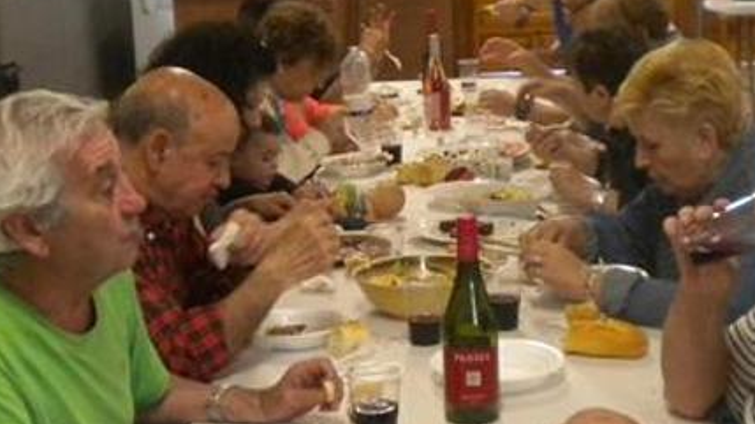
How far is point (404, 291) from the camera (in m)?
2.939
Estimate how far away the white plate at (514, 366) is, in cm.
257.2
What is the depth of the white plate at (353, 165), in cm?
458.6
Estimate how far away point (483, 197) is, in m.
4.004
